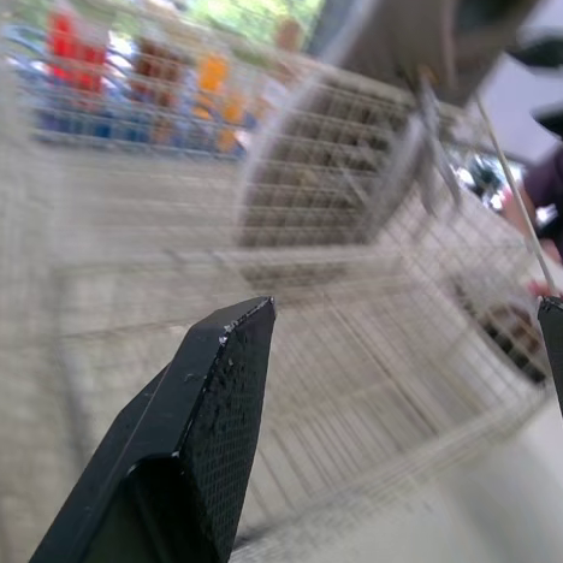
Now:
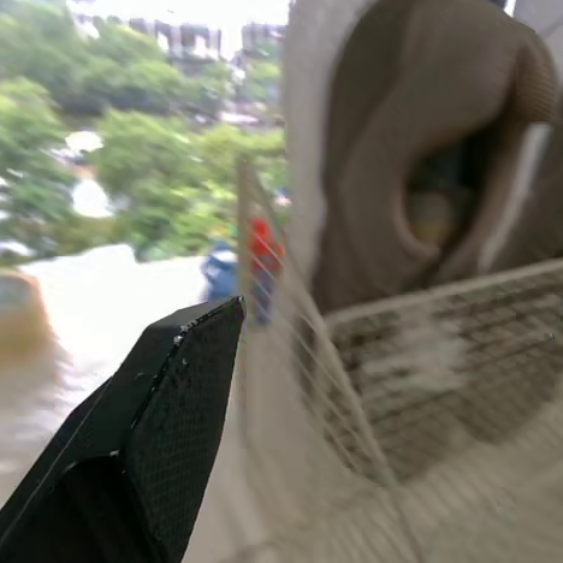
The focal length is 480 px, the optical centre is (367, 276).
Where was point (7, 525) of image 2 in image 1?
on the gripper
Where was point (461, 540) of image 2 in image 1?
hidden
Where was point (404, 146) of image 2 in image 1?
out of view
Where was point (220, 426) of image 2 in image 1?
on the gripper
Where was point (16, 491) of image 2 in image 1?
on the gripper
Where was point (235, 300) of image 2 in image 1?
on the gripper
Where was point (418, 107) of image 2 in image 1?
out of view
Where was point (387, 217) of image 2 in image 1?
out of view
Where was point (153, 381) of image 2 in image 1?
on the gripper
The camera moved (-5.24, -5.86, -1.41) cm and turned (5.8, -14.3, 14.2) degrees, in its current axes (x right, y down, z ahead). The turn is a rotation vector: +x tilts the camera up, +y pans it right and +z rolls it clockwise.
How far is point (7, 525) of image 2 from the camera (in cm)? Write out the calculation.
In image 1: it moves with the camera, so can't triangulate
Depth by eye: about 5.1 cm
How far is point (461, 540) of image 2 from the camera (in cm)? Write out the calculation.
In image 1: hidden, so can't triangulate
Depth by eye: about 26.9 cm
